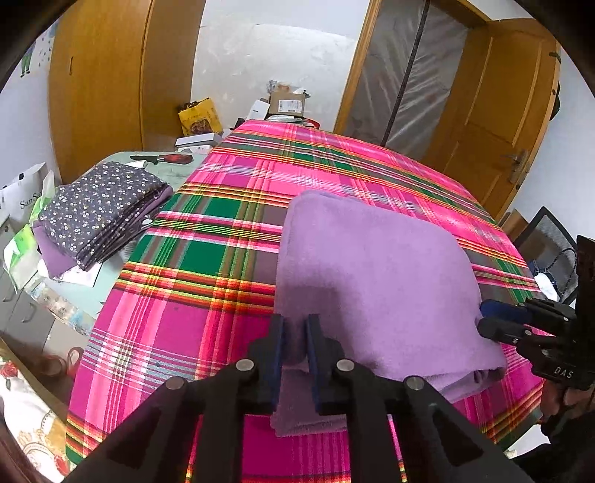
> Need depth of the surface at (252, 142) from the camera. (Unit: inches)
16 in
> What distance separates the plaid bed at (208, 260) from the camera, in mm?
188 mm
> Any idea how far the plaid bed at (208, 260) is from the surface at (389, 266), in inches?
6 in
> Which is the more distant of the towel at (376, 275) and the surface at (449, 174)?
The surface at (449, 174)
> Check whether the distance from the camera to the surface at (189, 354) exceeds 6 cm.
Yes
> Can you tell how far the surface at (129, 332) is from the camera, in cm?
13 cm
